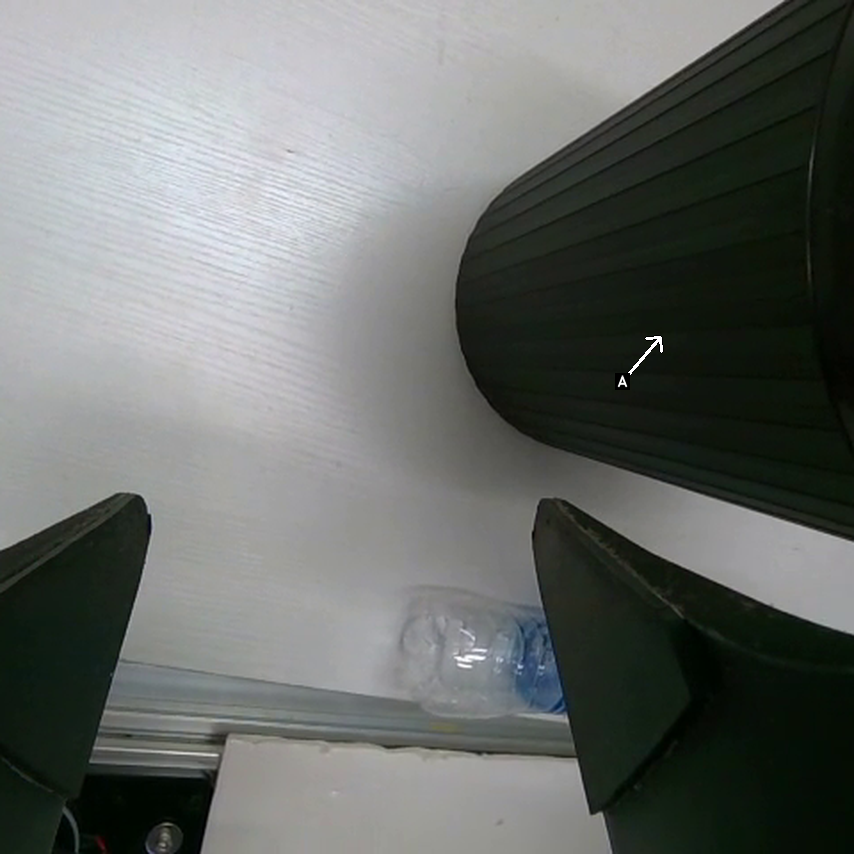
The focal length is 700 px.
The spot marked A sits 15.4 centimeters from the gripper's fingertips.
